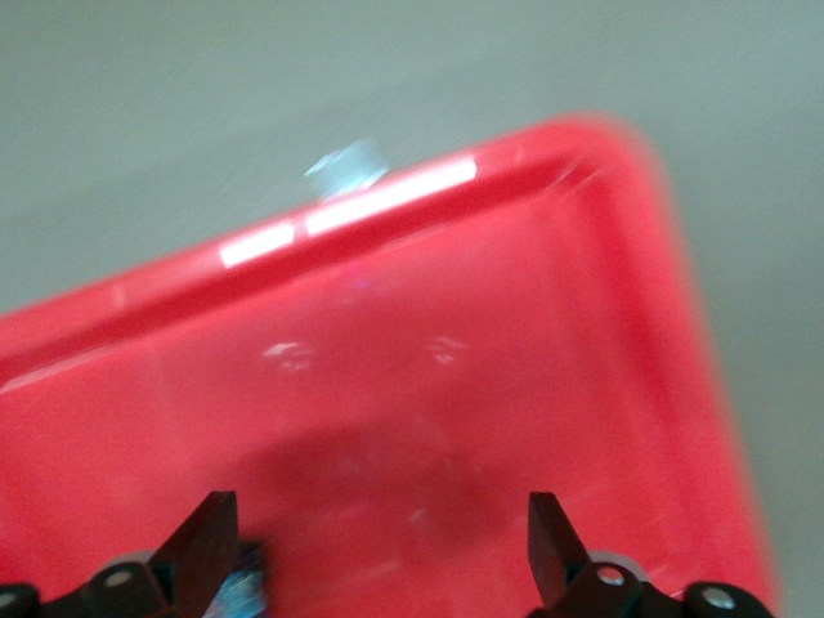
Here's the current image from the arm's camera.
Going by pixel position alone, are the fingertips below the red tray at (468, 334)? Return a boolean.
true
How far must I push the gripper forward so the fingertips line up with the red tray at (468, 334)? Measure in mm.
64mm
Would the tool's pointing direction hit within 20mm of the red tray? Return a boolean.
false
